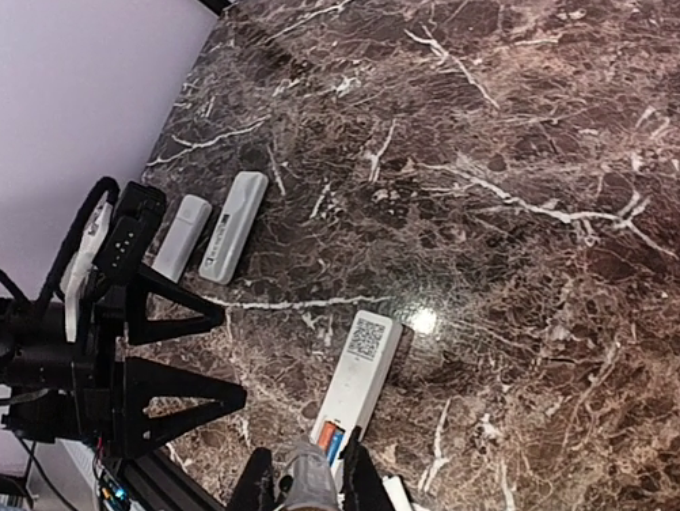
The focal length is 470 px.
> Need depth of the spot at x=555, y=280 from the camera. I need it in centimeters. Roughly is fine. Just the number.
31
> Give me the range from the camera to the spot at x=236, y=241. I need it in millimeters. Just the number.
493
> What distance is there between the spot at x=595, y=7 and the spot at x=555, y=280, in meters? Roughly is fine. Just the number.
0.26
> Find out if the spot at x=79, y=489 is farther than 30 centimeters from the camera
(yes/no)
yes
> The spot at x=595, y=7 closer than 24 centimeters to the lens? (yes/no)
no
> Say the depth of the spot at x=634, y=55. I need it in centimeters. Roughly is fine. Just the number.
31
